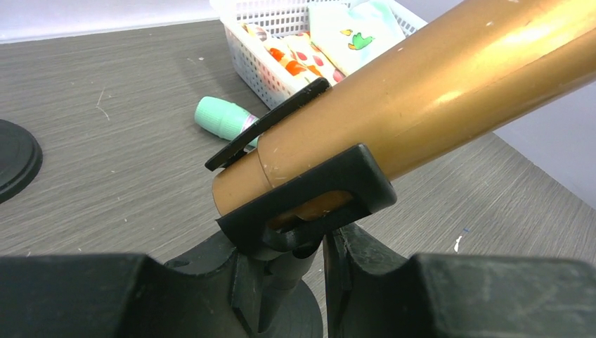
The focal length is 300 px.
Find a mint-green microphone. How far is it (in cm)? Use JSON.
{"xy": [224, 119], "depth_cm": 35.7}
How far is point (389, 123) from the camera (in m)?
0.077
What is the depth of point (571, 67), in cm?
7.0
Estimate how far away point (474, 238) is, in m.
0.383
